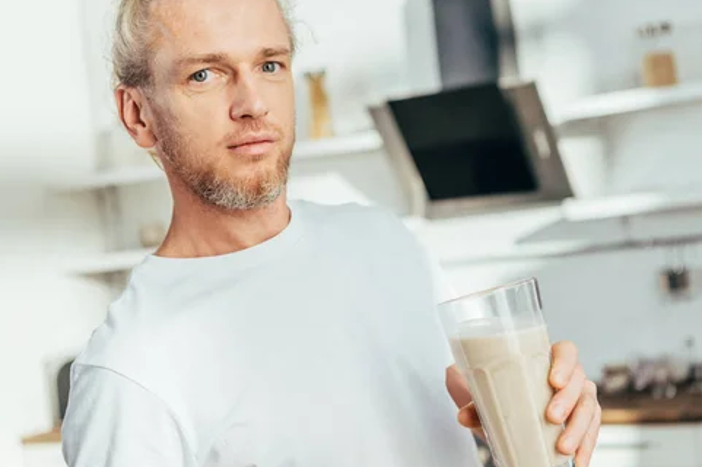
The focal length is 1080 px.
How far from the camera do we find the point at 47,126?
4.23 m

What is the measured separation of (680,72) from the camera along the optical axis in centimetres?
353

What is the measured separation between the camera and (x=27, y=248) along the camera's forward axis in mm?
4083

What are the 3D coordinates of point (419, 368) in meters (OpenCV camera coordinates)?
(0.08, 0.17, 1.33)

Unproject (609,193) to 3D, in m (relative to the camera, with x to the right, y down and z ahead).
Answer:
(0.88, -0.14, 3.68)

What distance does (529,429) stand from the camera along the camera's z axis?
115 cm

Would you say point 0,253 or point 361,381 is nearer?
point 361,381

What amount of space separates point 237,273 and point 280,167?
138 mm

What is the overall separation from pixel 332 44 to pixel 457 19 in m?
0.60

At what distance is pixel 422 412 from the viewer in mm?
1292

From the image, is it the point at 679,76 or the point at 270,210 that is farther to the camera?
the point at 679,76

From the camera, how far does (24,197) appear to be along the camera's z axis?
4.10 metres

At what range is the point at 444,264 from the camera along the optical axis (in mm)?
3901

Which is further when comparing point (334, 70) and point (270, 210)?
point (334, 70)

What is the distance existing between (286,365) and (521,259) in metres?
2.66

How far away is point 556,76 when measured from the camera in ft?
12.2

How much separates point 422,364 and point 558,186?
2.36 m

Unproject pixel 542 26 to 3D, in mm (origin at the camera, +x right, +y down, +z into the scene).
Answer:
(663, -716, 3727)

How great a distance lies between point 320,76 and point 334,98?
174 mm

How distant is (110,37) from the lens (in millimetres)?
1509

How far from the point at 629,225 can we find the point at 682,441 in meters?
0.87
